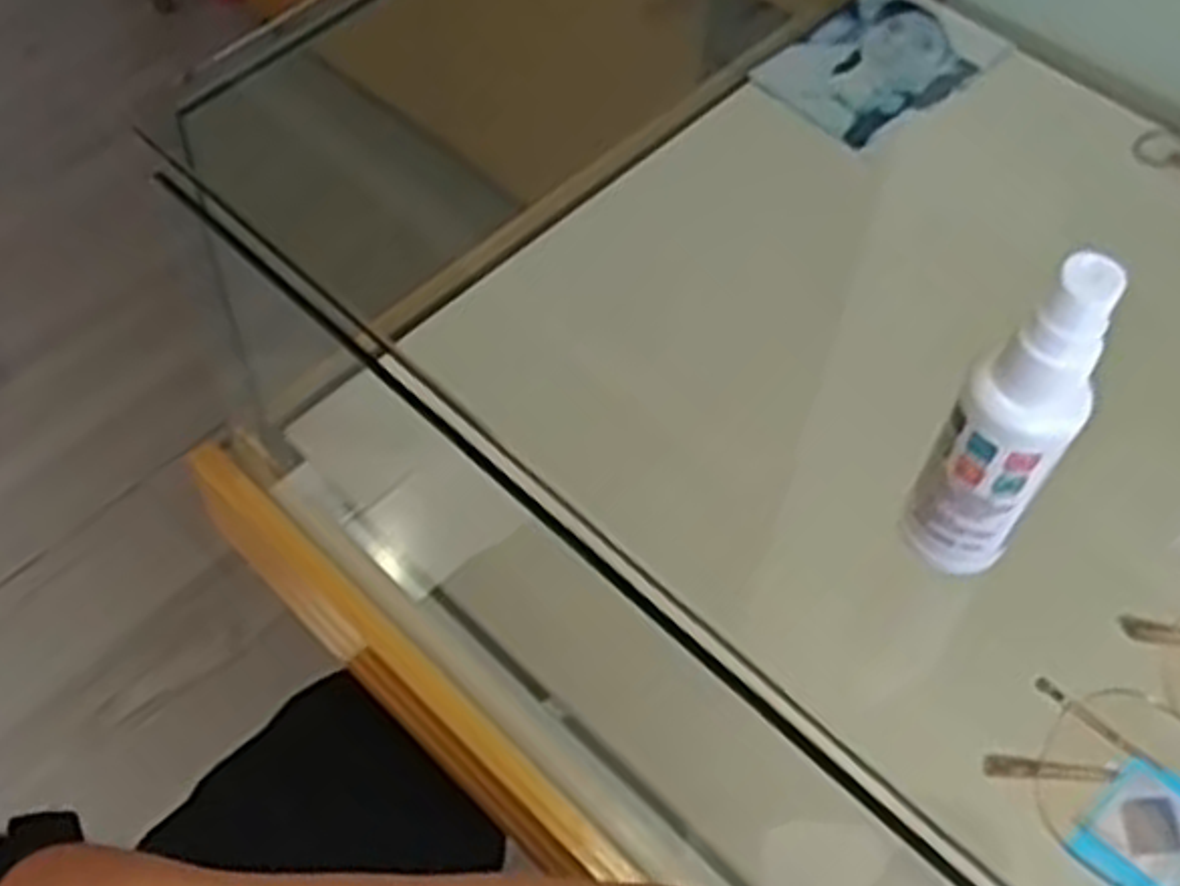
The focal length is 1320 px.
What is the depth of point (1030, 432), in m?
0.327
